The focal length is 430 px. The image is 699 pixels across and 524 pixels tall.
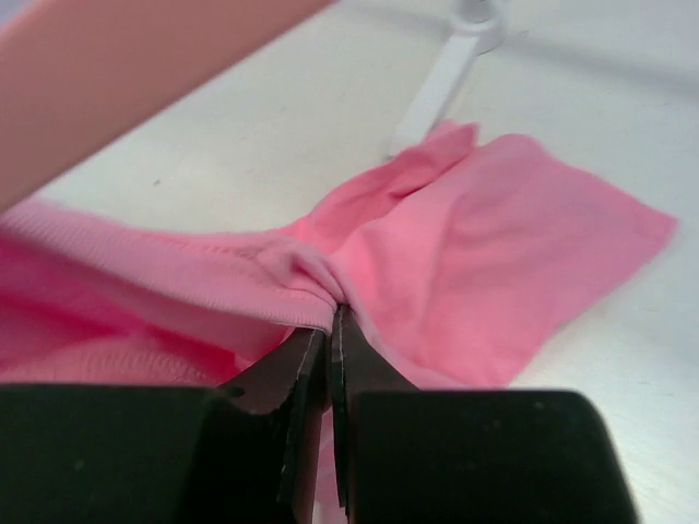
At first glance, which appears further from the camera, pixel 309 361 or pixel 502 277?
pixel 502 277

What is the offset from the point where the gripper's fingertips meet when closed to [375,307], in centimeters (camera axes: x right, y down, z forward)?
(2.5, 1.2, 16.5)

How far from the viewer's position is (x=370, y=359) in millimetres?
97

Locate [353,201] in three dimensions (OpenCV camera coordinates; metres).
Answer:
(0.003, -0.056, 0.359)

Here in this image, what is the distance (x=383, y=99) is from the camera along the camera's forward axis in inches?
17.11

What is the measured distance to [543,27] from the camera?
43.2 centimetres

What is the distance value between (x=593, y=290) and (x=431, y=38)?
318mm

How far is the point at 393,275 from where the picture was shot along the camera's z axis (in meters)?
0.309

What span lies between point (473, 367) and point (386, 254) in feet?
0.327

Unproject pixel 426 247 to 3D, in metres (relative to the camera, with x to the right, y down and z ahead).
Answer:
(0.054, -0.015, 0.304)

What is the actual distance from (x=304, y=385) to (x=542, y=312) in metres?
0.253

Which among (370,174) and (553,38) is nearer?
(370,174)

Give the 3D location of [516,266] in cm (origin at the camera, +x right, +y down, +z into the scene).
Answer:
(12.3, -0.1, 31.6)

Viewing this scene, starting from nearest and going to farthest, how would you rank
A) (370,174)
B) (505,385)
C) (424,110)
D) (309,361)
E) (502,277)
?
(309,361)
(505,385)
(502,277)
(370,174)
(424,110)

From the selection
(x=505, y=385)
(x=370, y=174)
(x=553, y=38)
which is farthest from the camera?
(x=553, y=38)

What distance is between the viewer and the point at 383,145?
1.345 ft

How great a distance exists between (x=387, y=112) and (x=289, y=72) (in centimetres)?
13.6

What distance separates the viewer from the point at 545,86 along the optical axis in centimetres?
40.0

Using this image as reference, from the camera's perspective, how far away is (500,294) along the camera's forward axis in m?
0.309

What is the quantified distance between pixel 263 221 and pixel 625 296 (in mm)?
302

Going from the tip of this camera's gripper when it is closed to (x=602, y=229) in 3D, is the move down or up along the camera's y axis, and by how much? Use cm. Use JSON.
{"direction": "up", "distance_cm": 4.6}

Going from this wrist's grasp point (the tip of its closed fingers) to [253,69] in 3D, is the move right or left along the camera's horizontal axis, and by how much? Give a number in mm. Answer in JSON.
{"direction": "left", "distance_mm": 106}

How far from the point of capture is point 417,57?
0.451 meters

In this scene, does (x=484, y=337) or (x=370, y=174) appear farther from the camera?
(x=370, y=174)

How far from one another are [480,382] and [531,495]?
275 millimetres

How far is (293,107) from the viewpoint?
45.7 cm

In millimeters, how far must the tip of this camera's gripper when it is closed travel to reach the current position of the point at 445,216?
188
